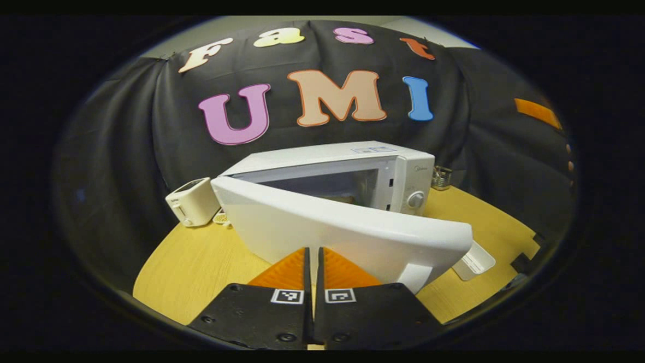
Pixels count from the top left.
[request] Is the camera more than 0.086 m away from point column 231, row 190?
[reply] yes
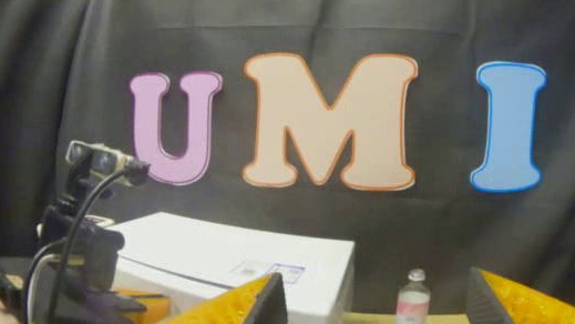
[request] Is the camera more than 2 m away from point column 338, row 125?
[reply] no
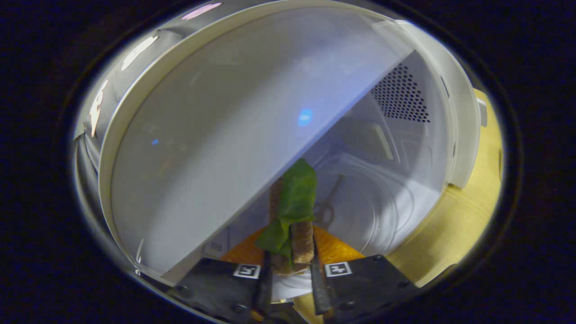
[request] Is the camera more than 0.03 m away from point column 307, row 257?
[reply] yes
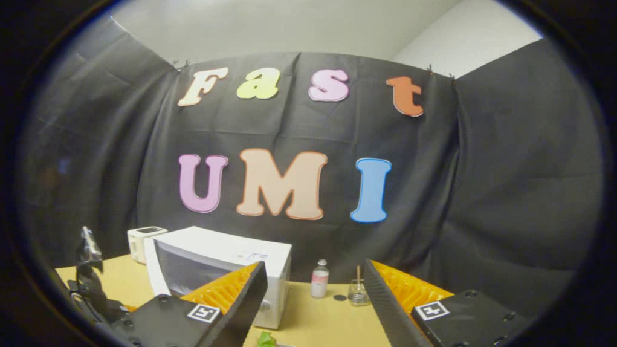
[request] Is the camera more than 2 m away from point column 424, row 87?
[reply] no
